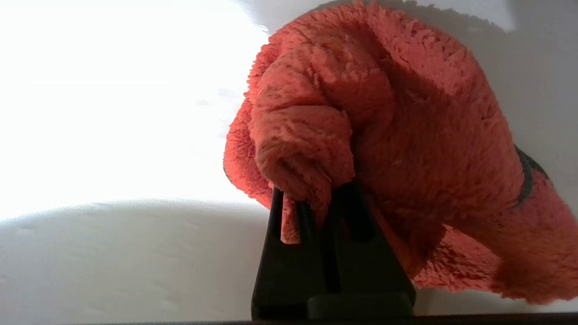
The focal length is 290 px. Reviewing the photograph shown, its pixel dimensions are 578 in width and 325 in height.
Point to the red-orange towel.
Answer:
(397, 136)

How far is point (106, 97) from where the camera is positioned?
0.528ft

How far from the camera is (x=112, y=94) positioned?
16.0 centimetres

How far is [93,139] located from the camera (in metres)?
0.169
